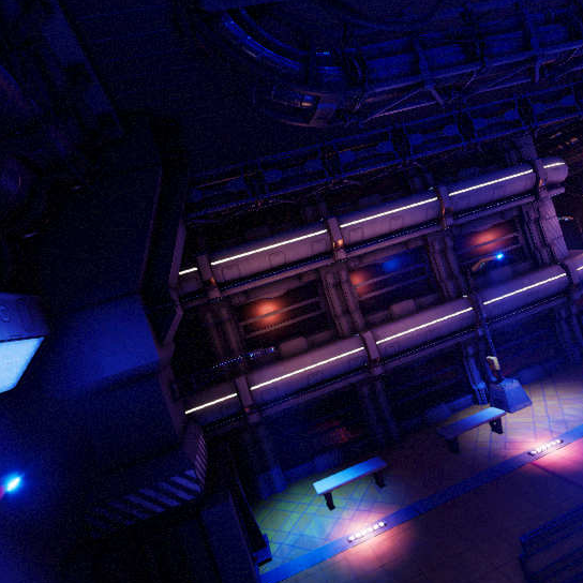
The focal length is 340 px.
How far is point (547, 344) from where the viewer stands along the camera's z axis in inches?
642

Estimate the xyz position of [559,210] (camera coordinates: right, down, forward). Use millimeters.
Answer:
(25302, -7612, 33251)

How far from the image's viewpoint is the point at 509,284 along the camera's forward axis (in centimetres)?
1479

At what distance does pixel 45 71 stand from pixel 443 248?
14.3m

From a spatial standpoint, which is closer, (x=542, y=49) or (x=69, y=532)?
(x=542, y=49)

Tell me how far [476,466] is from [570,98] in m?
13.4

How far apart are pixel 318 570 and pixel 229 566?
2.42m

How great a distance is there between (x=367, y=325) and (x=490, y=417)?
5364mm

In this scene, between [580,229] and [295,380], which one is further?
[580,229]

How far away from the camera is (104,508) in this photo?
8.02 m

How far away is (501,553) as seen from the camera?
7.82 meters

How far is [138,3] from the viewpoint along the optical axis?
5.99 meters

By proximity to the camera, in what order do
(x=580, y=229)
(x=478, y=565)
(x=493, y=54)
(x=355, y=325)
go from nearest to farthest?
1. (x=493, y=54)
2. (x=478, y=565)
3. (x=355, y=325)
4. (x=580, y=229)

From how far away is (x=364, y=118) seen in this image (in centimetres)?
702

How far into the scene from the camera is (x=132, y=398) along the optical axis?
28.5 feet

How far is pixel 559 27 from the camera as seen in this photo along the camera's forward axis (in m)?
6.58

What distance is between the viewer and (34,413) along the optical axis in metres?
8.20

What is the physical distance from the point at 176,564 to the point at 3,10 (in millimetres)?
10895

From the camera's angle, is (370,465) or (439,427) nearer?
(370,465)

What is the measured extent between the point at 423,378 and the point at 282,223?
8967mm

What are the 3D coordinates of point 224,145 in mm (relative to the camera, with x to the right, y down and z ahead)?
(-2349, -5098, 11990)

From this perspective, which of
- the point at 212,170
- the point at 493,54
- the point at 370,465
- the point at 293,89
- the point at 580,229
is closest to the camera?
the point at 293,89

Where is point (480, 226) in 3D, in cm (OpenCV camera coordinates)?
(857, -293, 1588)
